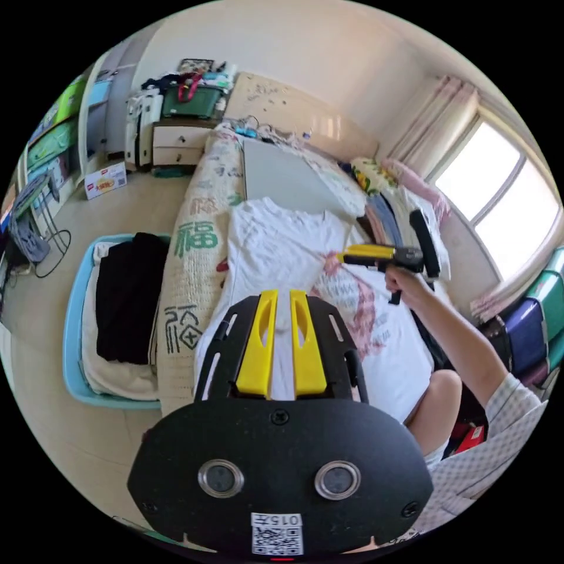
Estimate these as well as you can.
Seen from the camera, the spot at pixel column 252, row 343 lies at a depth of 8 centimeters.
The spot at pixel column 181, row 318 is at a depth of 26 centimeters.
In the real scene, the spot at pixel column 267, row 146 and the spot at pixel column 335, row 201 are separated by 84 centimeters, point to point.
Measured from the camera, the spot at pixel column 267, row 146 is 105 centimeters away.
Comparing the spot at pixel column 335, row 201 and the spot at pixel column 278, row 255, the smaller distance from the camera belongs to the spot at pixel column 278, row 255.
